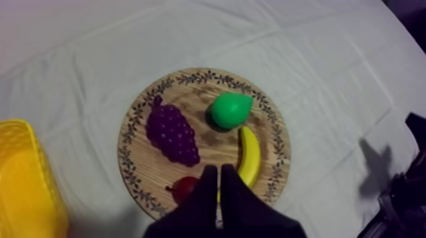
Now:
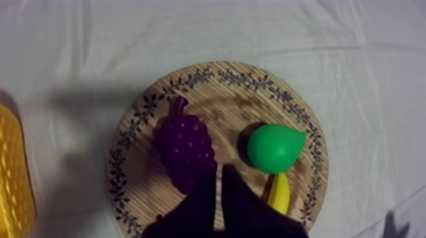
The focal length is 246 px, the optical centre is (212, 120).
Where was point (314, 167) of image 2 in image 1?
[270, 118]
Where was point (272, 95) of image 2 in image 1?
[218, 81]
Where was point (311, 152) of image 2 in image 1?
[263, 109]
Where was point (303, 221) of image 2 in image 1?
[281, 161]
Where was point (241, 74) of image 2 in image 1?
[192, 75]
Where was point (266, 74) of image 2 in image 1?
[209, 69]
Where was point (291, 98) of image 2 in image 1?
[232, 79]
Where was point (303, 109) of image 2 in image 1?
[244, 83]
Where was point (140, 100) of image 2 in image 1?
[131, 110]
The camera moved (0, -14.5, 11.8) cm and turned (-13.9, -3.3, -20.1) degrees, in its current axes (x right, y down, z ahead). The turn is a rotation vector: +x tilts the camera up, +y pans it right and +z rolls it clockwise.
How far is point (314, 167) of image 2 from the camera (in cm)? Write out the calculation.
In image 1: (270, 118)
Lens distortion: too large to triangulate
Depth by eye ~ 35.5 cm
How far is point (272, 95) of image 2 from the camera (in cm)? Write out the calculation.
In image 1: (218, 81)
Lens distortion: small
Without the rotation = (218, 81) rotated by (13.9, 3.3, 20.1) degrees = (258, 25)
Shift in y = 25 - 95 = -70 px
Pixels from centre = 25 - 120 = -95 px
Depth = (focal length * move down - pixels from centre * move ahead) / shift = (246 * (-14.5) - (-95) * 11.8) / (-70) = (-3567 - (-1121)) / (-70) = -2446 / (-70) = 34.9 cm
